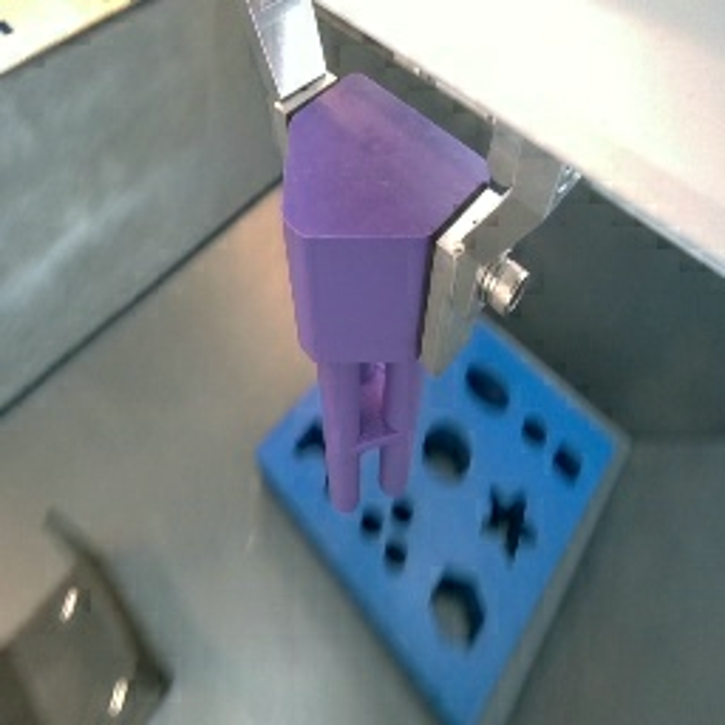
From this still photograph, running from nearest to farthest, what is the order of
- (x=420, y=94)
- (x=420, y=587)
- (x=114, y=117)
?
(x=420, y=587)
(x=420, y=94)
(x=114, y=117)

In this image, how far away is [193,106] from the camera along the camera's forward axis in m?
0.547

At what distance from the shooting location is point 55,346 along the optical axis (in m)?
0.475

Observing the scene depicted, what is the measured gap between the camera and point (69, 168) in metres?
0.481

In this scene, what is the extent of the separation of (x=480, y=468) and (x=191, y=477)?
0.889ft

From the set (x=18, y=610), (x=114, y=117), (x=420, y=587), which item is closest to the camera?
(x=420, y=587)

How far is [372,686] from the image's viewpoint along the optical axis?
1.161 feet

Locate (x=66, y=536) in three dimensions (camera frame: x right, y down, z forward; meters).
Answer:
(-0.223, 0.101, 0.339)

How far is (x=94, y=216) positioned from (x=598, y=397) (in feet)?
1.862

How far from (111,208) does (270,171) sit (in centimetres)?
20.2

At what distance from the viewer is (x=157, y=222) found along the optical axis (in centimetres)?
52.8

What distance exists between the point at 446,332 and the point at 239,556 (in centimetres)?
33.6

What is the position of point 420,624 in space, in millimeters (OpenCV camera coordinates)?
(49, 147, 328)

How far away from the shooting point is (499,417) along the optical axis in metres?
0.402

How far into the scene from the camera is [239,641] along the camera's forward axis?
367mm

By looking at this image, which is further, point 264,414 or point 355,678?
point 264,414

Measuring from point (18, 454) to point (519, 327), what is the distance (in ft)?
1.729

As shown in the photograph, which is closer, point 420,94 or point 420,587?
point 420,587

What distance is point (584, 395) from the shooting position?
0.462m

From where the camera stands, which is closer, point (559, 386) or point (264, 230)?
point (559, 386)

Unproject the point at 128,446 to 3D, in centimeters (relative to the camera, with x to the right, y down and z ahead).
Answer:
(-22.6, 6.3, 44.0)

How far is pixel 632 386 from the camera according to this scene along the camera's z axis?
42.6 centimetres
